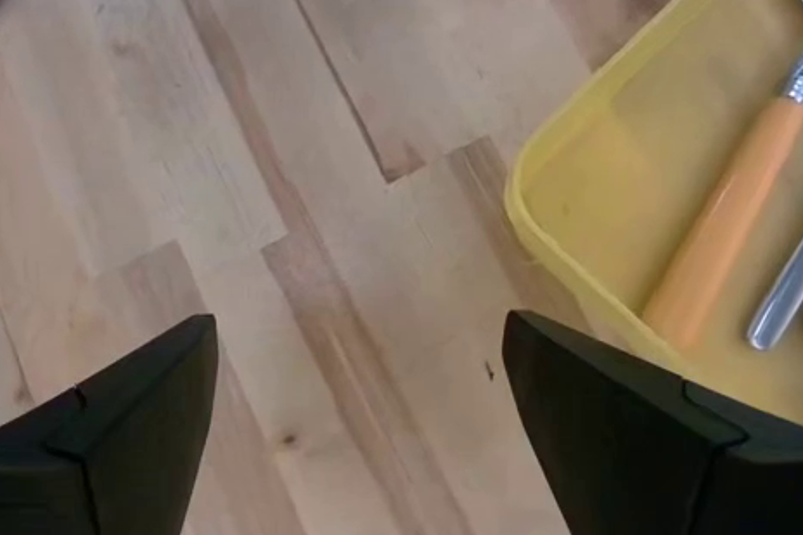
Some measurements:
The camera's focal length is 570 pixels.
Operator: How far apart are the jaw tips and the yellow cutlery tray at (584, 199)?
Robot: 0.139 m
